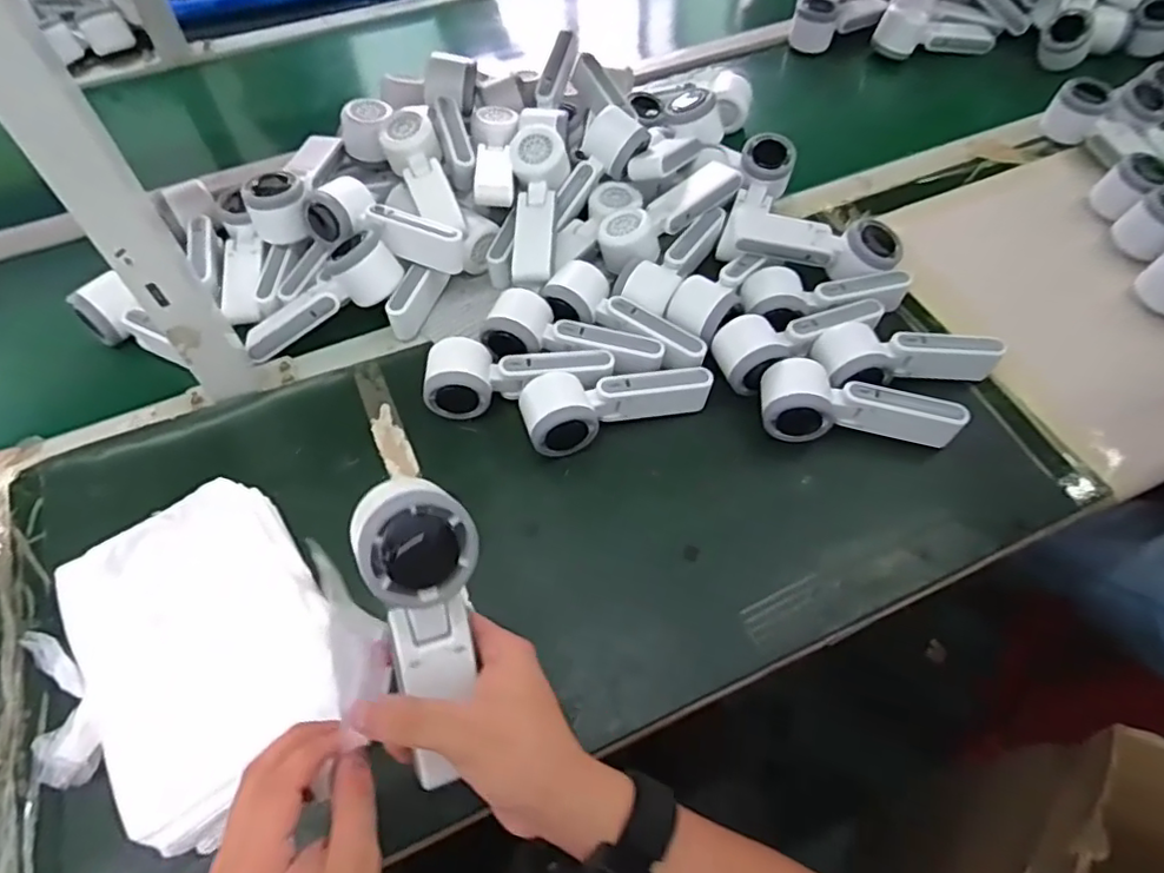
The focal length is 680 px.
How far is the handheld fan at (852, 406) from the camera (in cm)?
59.6
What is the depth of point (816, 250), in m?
0.658
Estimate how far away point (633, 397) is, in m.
0.577
